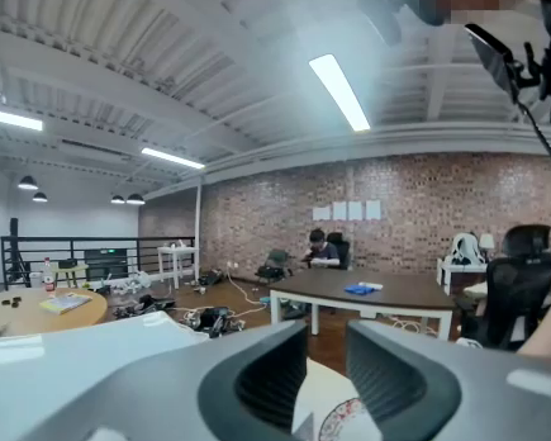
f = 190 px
(1) what depth is the point at (x=390, y=319) at
Report lengths in meters. Answer in JSON.
Solution: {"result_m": 1.90}
(2) what depth is the point at (x=469, y=331) at
Report lengths in meters. Answer in JSON.
Solution: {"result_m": 0.73}
(3) what depth is the point at (x=423, y=127) at
Report lengths in meters. Answer in JSON.
Solution: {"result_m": 1.86}
